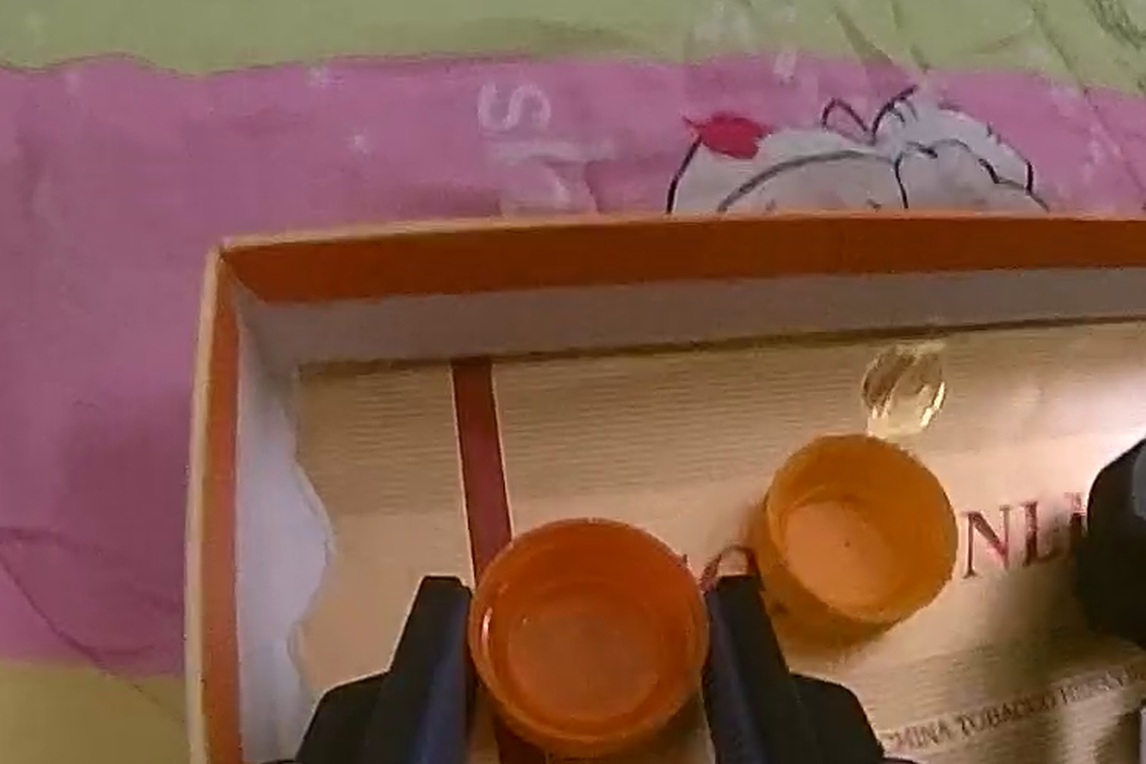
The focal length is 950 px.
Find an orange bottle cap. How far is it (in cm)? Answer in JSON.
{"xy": [586, 658], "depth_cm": 12.0}
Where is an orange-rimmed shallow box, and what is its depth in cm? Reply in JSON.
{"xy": [853, 249], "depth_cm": 14.5}
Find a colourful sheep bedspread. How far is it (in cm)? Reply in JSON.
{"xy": [451, 25], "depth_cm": 20.0}
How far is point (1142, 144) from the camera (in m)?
0.217
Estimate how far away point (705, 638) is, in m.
0.116
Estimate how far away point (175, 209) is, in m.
0.163
